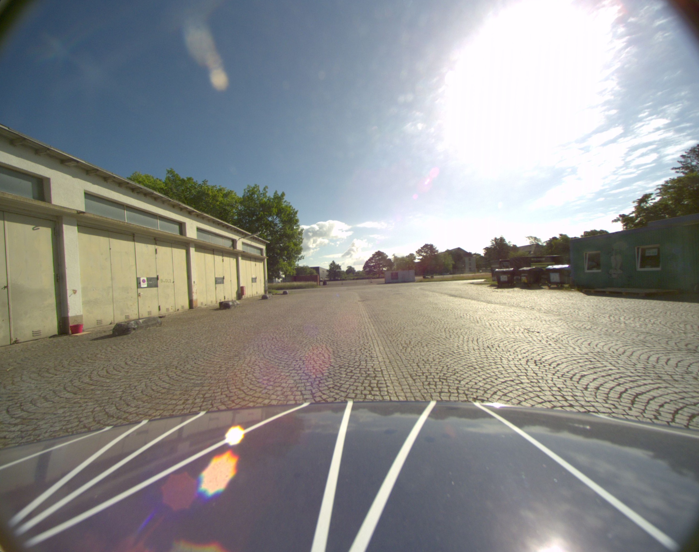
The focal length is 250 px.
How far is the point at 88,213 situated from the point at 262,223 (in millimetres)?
18240

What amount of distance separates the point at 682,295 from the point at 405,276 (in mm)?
41401

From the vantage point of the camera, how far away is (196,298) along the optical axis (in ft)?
45.9

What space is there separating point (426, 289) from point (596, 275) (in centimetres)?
1202

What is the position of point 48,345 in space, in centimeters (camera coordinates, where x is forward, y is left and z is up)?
(697, 858, -190)

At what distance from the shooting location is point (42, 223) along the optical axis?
23.9 feet

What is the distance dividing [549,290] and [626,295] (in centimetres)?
484

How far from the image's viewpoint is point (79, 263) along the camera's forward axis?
324 inches

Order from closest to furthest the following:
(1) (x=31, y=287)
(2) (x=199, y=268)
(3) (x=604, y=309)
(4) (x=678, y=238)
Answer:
(1) (x=31, y=287)
(3) (x=604, y=309)
(4) (x=678, y=238)
(2) (x=199, y=268)

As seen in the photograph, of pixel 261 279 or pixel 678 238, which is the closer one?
pixel 678 238

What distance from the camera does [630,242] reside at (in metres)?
12.0

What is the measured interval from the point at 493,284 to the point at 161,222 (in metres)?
26.6

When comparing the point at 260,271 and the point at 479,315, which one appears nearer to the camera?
the point at 479,315

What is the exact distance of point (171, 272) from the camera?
12.4m

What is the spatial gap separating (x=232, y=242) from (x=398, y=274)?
37527mm

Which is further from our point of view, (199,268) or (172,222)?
(199,268)

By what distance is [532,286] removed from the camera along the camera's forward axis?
60.5 ft

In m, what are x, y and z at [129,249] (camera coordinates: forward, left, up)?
(10.08, 9.12, 1.20)

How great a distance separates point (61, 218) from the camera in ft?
25.0

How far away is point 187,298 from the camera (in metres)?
13.4

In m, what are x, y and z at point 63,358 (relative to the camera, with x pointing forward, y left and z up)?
(5.76, 6.76, -1.86)

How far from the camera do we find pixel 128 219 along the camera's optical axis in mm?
10283

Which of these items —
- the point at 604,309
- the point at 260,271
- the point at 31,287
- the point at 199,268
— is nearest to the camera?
the point at 31,287
